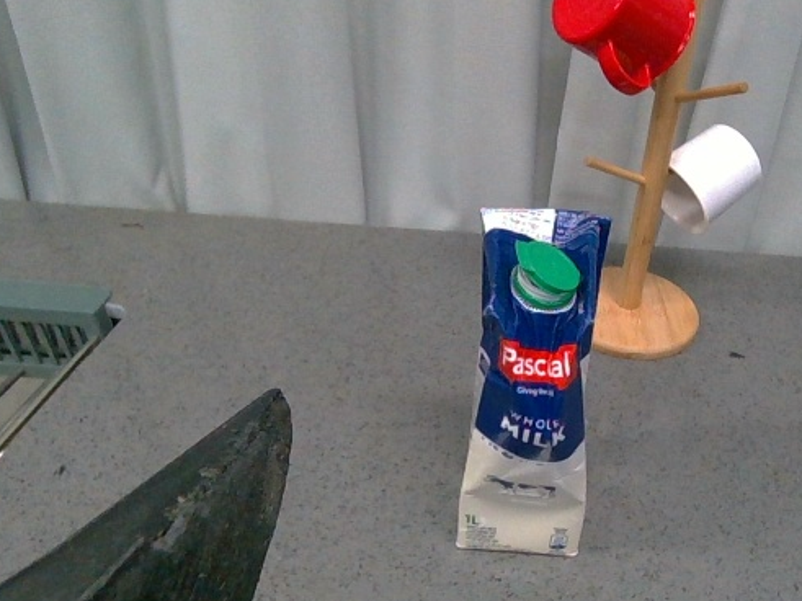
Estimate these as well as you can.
Which half of the photo, left or right, would you crop off to keep the red mug at (626, 12)?
Answer:
Left
Sweeping sideways from the photo's centre, which direction gets you to the cup at (714, 167) before you hit the edge, left or right?
Answer:
Right
Pushing the red mug at (626, 12) leftward: does that bring it nearer the image centre?
Answer:
Yes
Cropping away the upper part of the picture bit by bit, which of the red mug at (626, 12) or the cup at (714, 167) is the last to remain?
Answer:
The cup
